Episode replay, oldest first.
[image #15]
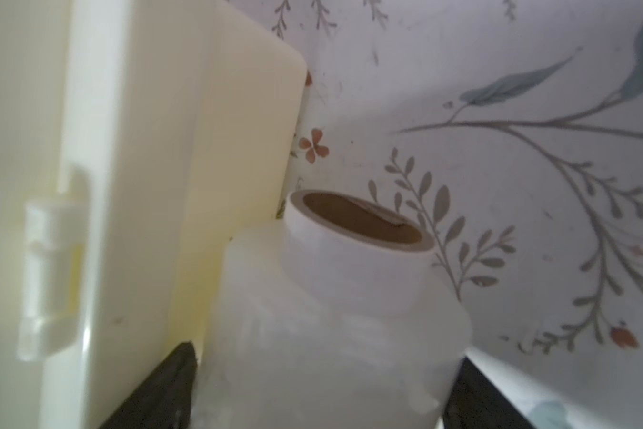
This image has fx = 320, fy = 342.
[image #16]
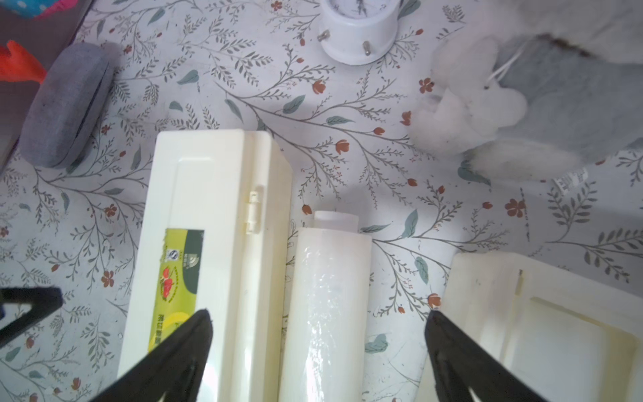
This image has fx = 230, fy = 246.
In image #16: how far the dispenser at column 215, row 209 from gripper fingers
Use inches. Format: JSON {"result_in": 4.2}
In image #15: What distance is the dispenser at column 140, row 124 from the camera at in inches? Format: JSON {"result_in": 2.5}
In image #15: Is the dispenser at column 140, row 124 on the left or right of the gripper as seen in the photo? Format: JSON {"result": "left"}
